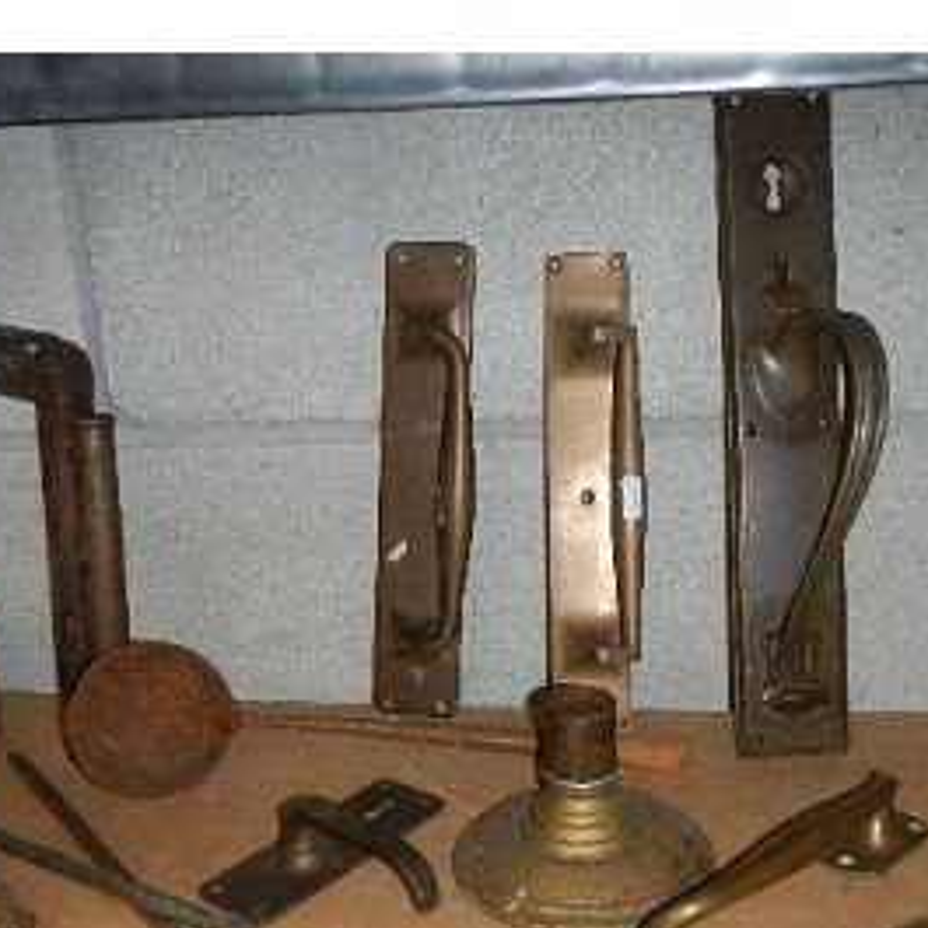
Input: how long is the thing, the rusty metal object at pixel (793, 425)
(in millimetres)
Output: My estimate is 393 mm.
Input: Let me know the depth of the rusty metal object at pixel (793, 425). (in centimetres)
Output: Depth: 127.3 cm.
